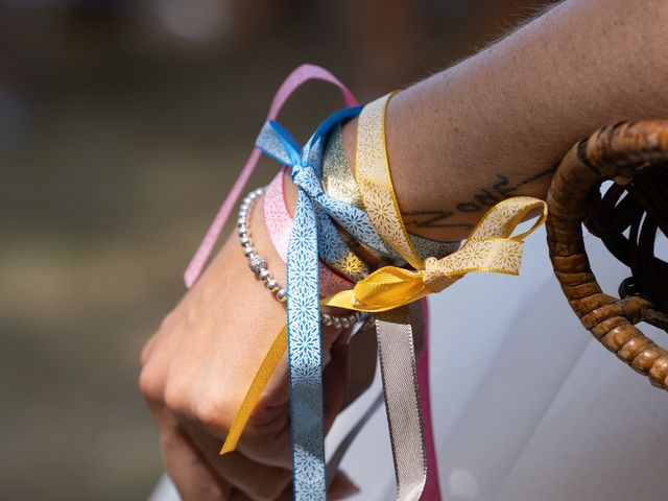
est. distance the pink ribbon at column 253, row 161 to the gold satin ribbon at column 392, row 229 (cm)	12.3
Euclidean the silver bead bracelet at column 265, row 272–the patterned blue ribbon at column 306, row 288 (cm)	3.1
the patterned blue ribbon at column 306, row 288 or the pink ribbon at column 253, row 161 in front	patterned blue ribbon
